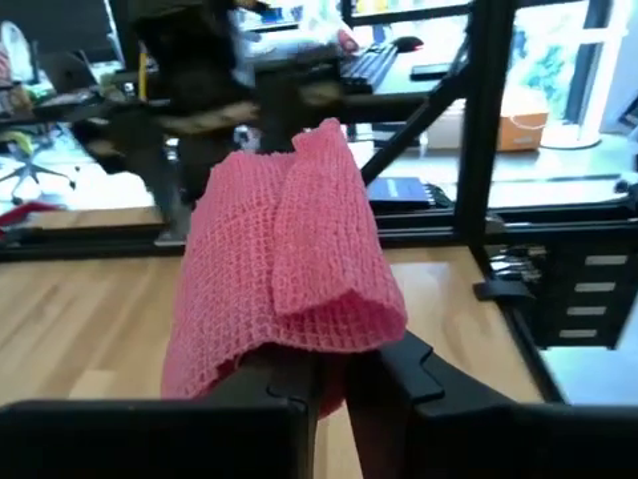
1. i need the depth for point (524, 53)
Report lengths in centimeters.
Point (524, 53) sits about 305.9 cm away.
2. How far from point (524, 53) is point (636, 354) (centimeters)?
The distance is about 234.3 cm.
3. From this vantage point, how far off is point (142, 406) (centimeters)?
The depth is 3.4 cm.
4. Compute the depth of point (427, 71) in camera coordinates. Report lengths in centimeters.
Estimated at 98.3 cm.
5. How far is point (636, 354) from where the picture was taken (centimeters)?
Around 142.1 cm.
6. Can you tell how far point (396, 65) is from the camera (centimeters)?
The depth is 109.8 cm.
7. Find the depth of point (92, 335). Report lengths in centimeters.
Roughly 49.3 cm.
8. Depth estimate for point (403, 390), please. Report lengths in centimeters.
Roughly 6.2 cm from the viewpoint.
